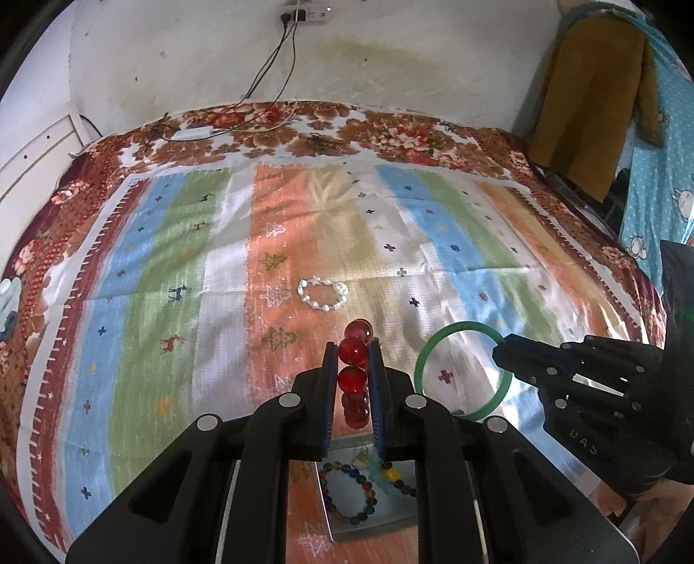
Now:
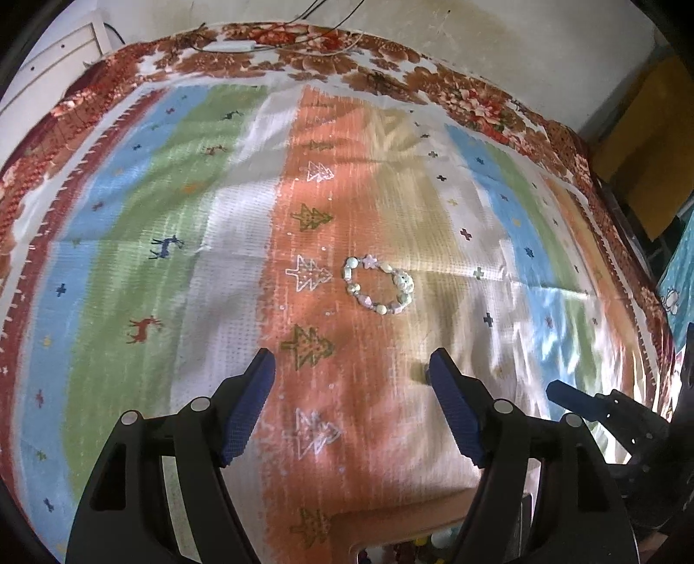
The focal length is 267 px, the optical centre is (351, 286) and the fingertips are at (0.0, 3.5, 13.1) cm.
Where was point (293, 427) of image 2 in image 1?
[273, 387]
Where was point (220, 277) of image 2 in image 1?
[218, 306]
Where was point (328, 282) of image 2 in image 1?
[289, 299]
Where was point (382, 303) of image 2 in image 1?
[326, 304]
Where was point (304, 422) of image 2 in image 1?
[281, 383]
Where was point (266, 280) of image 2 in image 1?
[248, 303]
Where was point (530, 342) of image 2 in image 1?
[461, 314]
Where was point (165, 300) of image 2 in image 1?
[183, 325]
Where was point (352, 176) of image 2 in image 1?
[299, 227]
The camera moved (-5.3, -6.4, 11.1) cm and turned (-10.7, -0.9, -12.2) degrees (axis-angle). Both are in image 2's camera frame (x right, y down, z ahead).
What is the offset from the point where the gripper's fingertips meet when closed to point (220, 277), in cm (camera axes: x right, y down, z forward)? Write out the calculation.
Match in image 1: (218, 306)
Lens distortion: small
With the camera's turn undone = (218, 306) rotated by (10.7, 0.9, 12.2) degrees = (226, 228)
Disparity in y = 228 - 277 = -49 px
Pixels from centre = 228 - 286 = -58 px
Depth = (focal length × move down - pixels from centre × move ahead) / disparity = (267 × (-6.4) - (-58) × 11.1) / (-49) = (-1708.8 - (-643.8)) / (-49) = -1065 / (-49) = 21.7 cm
Right of the camera ≈ -11.6 cm
Down from the camera ≈ -0.8 cm
From the fingertips = (right, down, depth) - fingertips = (-11.6, -0.8, 21.7) - (0.0, 3.5, 13.1) = (-11.6, -4.3, 8.6) cm
Between the fingers? no
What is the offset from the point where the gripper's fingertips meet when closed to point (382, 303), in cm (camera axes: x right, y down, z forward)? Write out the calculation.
Match in image 1: (326, 304)
Lens distortion: small
With the camera's turn undone = (326, 304) rotated by (10.7, 0.9, 12.2) degrees = (332, 249)
Disparity in y = 249 - 303 = -54 px
Pixels from centre = 249 - 286 = -37 px
Depth = (focal length × move down - pixels from centre × move ahead) / disparity = (267 × (-6.4) - (-37) × 11.1) / (-54) = (-1708.8 - (-410.7)) / (-54) = -1298.1 / (-54) = 24.0 cm
Right of the camera = (x - centre x) × depth / focal length = (382 - 351) × 24.0 / 267 = 2.8 cm
Down from the camera = (y - centre y) × depth / focal length = (303 - 286) × 24.0 / 267 = 1.5 cm
From the fingertips = (right, down, depth) - fingertips = (2.8, 1.5, 24.0) - (0.0, 3.5, 13.1) = (2.8, -2.0, 10.9) cm
Between the fingers? no
